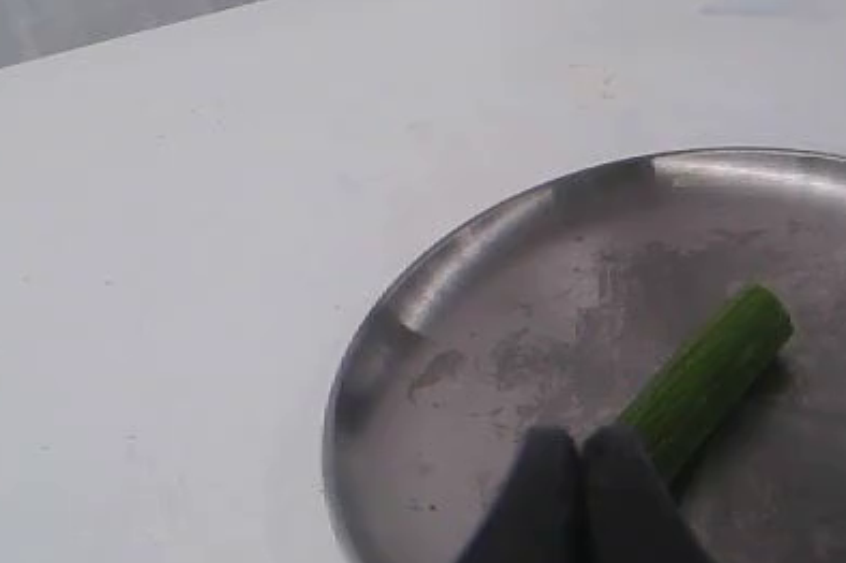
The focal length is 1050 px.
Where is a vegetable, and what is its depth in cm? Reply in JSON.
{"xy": [713, 368], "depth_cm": 32.6}
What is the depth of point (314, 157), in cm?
50.9
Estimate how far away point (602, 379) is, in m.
0.355
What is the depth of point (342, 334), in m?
0.393
